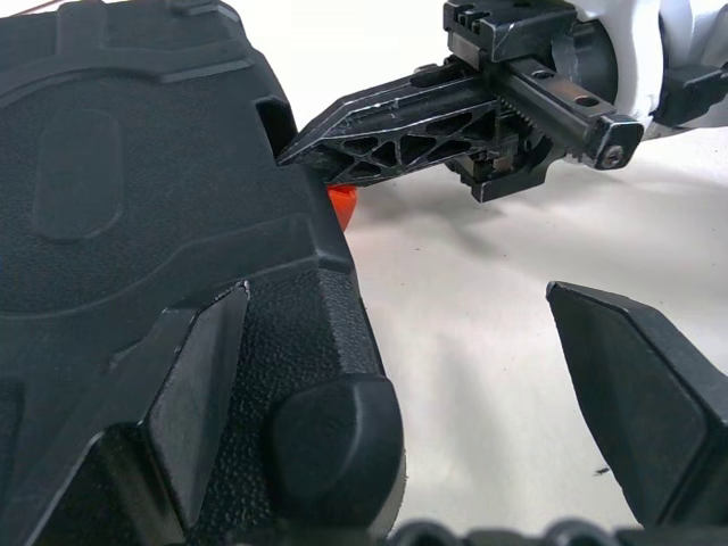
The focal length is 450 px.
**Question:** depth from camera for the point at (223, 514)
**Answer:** About 79 mm.

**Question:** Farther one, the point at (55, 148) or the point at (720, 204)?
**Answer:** The point at (720, 204).

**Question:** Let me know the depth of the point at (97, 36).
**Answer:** About 168 mm.

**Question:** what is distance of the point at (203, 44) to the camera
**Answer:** About 166 mm.

